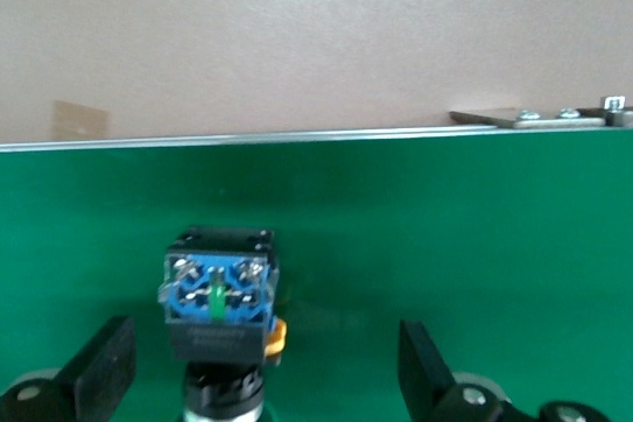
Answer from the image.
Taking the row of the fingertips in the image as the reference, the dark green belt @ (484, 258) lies above it.
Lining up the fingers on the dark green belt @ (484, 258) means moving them 3 in right and 1 in up.
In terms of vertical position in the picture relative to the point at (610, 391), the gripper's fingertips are further up.
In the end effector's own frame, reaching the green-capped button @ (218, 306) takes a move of 1 in left, 1 in up and 1 in back.
